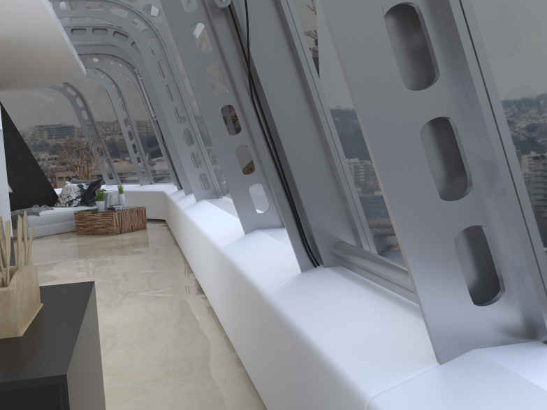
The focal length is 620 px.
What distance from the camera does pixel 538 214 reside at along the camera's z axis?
1.52 m

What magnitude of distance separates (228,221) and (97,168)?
8782mm

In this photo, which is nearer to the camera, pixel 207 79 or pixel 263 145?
pixel 263 145

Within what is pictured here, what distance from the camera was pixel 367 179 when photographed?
2561mm

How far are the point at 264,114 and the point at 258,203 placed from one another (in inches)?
97.7

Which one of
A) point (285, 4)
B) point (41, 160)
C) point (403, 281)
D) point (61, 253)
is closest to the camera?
point (403, 281)

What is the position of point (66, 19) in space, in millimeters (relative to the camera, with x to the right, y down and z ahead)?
(-2845, -2538, 8419)

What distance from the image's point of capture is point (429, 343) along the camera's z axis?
1.78 metres

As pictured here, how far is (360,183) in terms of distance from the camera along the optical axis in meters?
2.66

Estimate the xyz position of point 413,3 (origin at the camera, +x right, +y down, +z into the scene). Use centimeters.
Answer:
(35, -50, 155)

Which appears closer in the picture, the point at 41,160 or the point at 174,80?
the point at 174,80

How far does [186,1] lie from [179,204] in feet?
12.4

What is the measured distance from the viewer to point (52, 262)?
812 centimetres

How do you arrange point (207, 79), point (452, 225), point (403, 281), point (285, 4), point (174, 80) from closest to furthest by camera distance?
point (452, 225) < point (403, 281) < point (285, 4) < point (207, 79) < point (174, 80)

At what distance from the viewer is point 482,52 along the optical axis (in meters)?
1.50

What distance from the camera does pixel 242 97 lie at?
2.83m

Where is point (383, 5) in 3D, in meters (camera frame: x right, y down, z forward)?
(0.27, -0.49, 1.53)

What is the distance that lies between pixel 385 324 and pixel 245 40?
1.42 meters

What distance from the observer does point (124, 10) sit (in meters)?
7.80

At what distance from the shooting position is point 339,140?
271 cm

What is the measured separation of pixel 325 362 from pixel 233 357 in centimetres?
206

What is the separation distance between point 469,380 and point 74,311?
43.3 inches

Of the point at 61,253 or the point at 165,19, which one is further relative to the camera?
the point at 61,253
